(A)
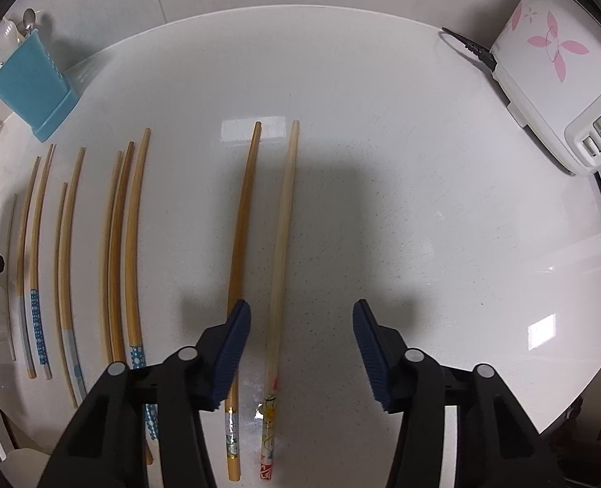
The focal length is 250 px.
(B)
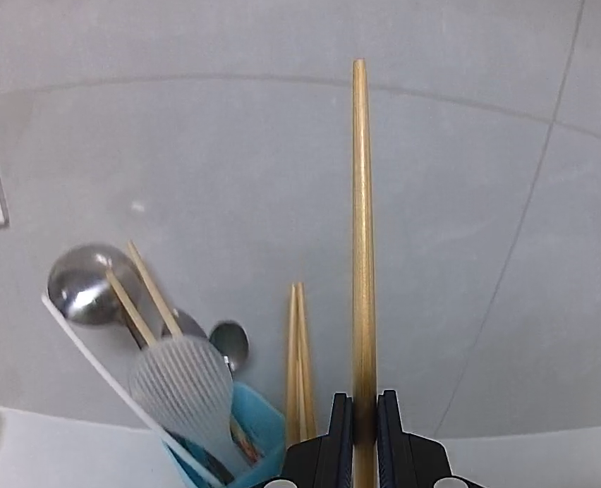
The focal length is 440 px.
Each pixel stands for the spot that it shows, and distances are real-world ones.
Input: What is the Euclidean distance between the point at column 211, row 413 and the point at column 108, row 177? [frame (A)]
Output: 19.1 centimeters
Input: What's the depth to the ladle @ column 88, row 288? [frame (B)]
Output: 24.6 centimeters
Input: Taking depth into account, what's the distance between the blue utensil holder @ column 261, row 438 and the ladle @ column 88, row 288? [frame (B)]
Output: 17.1 centimeters
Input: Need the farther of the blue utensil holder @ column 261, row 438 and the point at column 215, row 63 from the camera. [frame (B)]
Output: the blue utensil holder @ column 261, row 438
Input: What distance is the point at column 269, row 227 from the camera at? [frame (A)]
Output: 15.1 centimeters
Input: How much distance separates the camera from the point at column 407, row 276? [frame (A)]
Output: 14.7 centimeters
